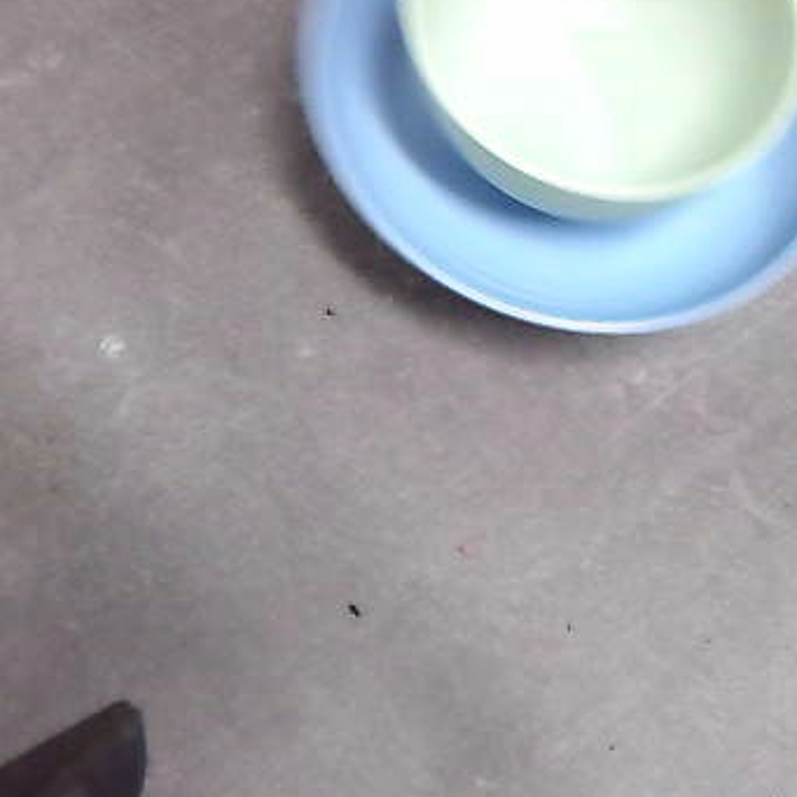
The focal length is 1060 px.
Q1. How much more must the gripper move forward for its fingers to be level with the blue plate at (524,260)? Answer in cm. A rough figure will do. Just the number.
A1. 33

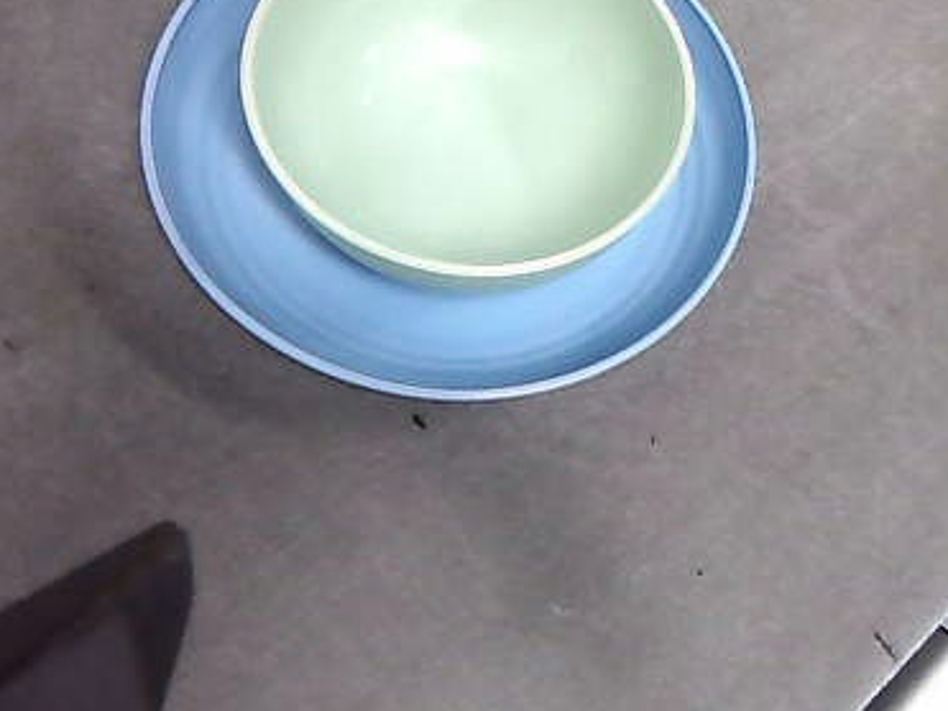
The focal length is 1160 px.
Q2. How much more must the gripper move forward for its fingers to be level with the bowl at (468,78)? Answer in cm. A rough figure will do. Just the number.
A2. 31

